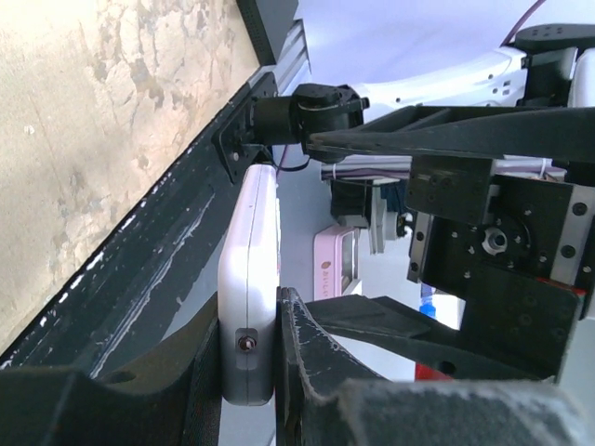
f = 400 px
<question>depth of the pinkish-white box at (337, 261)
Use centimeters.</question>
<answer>Its depth is about 82.4 centimeters.</answer>
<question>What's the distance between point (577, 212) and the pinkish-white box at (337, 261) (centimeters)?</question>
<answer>It comes to 64.5 centimeters.</answer>
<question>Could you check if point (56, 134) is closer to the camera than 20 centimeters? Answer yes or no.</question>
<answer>no</answer>
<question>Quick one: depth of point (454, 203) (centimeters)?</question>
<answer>It's roughly 21.8 centimeters from the lens.</answer>
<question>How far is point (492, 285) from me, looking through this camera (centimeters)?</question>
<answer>20.9 centimeters, roughly.</answer>
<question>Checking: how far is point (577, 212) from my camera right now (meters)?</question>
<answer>About 0.186 meters.</answer>
